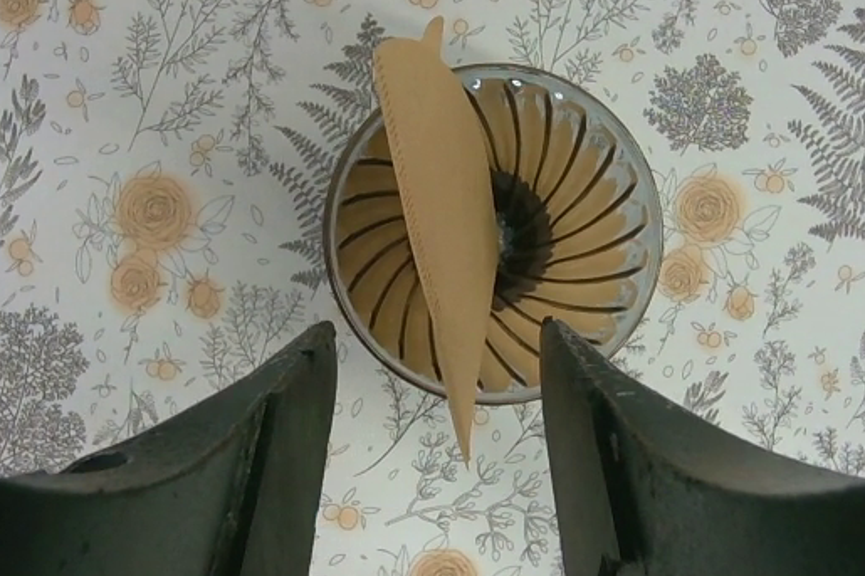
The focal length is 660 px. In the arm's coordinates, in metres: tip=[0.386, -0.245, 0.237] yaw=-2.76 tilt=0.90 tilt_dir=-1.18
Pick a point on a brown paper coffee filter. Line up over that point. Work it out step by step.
Brown paper coffee filter: at (429, 118)
Where the gripper would land: (443, 303)
Gap right in the image ≈ -0.002 m
Gap up in the image ≈ 0.054 m
Image right, in the arm's axes = (cos(yaw), sin(yaw)) = (cos(-2.76), sin(-2.76)) = (-0.928, -0.372)
Image up, in the arm's axes = (-sin(yaw), cos(yaw)) = (0.372, -0.928)
Move = gap right * image right + gap up * image up = -0.002 * (-0.928, -0.372) + 0.054 * (0.372, -0.928) = (0.022, -0.049) m
Goal = tip + move = (0.386, -0.245) + (0.022, -0.049) = (0.408, -0.294) m
Length of the move = sqrt(0.022^2 + (-0.049)^2) = 0.054 m
Already lined up (within 0.02 m)? 0.054 >= 0.02, so no
